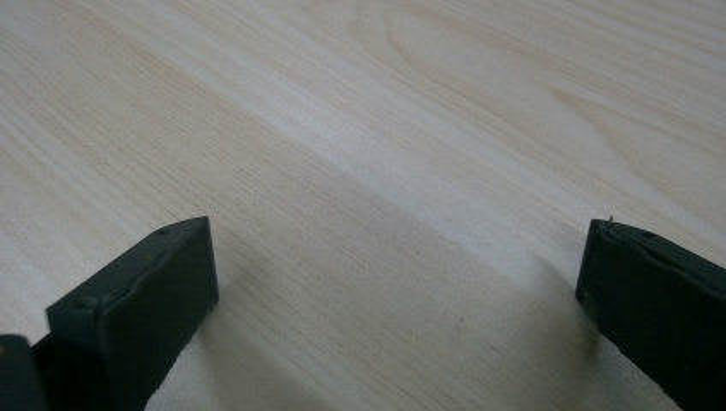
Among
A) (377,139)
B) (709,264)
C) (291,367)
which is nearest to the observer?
(709,264)

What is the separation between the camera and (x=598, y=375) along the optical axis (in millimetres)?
89

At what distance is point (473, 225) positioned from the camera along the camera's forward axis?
4.20 inches

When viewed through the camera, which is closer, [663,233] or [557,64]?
[663,233]

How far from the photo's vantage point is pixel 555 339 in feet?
0.304

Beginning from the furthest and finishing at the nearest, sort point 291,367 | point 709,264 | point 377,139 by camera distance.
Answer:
point 377,139 > point 291,367 > point 709,264

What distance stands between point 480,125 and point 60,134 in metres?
0.138

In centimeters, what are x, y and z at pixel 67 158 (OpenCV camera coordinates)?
(-9.4, -1.5, 11.8)

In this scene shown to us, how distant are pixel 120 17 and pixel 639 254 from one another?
0.615 feet

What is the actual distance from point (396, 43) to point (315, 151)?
5.6cm

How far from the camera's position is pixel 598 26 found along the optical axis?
5.66 inches

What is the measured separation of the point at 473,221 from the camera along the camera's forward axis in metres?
0.107

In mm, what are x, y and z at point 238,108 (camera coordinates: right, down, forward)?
(-42, -33, 126)

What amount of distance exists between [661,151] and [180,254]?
14.1 cm

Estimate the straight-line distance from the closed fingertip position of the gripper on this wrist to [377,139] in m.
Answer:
0.031

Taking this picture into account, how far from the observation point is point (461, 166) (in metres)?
0.115

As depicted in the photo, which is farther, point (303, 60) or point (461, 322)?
point (303, 60)

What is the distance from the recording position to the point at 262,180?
11.3 cm

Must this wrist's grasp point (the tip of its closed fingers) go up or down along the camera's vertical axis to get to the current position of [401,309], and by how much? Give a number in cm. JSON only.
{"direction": "down", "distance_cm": 1.8}

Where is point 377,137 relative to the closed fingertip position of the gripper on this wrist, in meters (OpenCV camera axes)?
(-0.004, -0.030, 0.008)

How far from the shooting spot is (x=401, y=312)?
0.096m

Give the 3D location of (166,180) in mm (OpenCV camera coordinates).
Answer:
(-60, -8, 113)

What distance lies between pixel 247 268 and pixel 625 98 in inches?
5.38

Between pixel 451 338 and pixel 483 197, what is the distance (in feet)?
0.138

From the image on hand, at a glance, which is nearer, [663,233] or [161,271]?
[161,271]

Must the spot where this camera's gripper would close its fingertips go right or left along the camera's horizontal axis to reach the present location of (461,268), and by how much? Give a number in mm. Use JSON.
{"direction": "right", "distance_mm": 18}

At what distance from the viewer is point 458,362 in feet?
0.297
